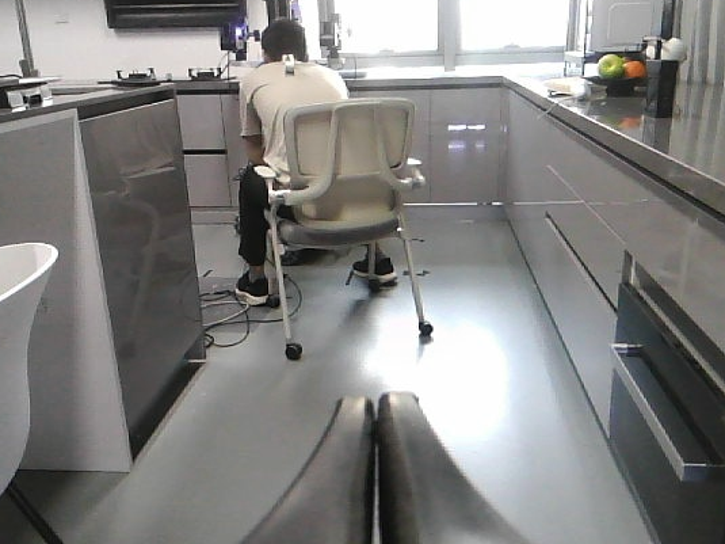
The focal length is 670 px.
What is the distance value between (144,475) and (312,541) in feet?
5.946

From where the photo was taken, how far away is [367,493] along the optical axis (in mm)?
89

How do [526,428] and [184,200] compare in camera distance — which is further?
[184,200]

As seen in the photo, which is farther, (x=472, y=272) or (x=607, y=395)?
(x=472, y=272)

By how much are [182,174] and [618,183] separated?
1.293 m

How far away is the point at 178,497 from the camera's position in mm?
1646

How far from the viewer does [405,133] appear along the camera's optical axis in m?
2.191

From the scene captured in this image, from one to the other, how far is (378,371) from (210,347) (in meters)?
0.641

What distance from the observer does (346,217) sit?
2282 millimetres

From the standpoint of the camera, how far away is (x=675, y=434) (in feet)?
3.655

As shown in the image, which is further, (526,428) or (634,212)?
(526,428)

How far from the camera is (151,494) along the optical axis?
1.657 m

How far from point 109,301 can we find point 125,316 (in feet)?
0.329

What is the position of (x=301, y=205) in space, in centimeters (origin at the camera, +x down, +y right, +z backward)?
(-22.0, -20.3, -222.0)

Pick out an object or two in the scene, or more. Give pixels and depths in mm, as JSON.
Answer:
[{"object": "seated person", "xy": [283, 87], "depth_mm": 2393}, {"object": "chair", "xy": [343, 162], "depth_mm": 2169}]

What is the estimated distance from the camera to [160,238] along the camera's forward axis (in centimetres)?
194.6

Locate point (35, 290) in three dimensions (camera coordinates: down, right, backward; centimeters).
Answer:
(2.4, -42.3, -88.4)

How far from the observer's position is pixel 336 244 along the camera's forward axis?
227.3cm
